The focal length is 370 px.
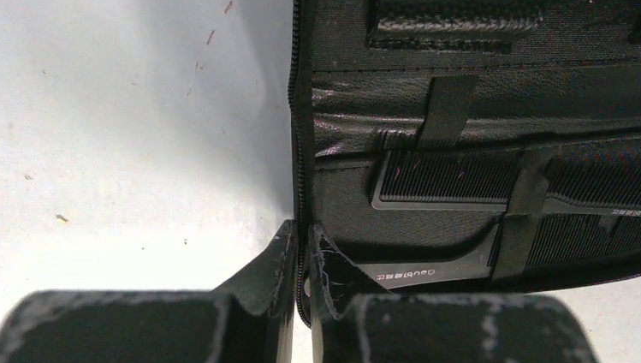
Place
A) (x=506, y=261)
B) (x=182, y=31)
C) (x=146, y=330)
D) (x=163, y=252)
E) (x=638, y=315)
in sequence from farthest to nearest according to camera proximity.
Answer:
(x=638, y=315), (x=506, y=261), (x=163, y=252), (x=182, y=31), (x=146, y=330)

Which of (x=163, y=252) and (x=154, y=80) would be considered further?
(x=163, y=252)

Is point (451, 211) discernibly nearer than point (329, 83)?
No

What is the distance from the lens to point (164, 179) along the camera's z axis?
13.7 cm

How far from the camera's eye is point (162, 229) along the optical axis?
0.146 meters

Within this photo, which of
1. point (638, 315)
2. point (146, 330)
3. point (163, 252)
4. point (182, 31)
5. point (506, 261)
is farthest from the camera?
point (638, 315)

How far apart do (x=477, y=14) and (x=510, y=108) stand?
0.138ft

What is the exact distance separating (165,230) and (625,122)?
0.202 meters

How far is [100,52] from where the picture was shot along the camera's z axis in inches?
4.45

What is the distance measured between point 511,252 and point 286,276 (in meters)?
0.137

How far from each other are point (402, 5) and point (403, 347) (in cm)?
11.5

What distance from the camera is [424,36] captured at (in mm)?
126

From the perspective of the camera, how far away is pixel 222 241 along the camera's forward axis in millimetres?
156

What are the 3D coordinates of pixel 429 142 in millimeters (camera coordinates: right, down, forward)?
(43, -15, 147)

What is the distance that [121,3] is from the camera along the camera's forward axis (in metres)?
0.109

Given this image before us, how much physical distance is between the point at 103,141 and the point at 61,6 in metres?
0.043

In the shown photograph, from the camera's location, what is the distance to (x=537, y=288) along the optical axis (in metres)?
0.196

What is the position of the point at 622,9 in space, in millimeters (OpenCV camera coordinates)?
(111, -63, 139)

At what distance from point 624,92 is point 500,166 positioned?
0.197 feet

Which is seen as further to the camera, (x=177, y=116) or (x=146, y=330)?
(x=177, y=116)

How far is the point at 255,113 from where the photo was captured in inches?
5.30

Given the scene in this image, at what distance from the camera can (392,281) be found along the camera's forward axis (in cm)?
17.3

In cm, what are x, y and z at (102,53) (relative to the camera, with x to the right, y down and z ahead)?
(-6.9, -4.1, 11.3)
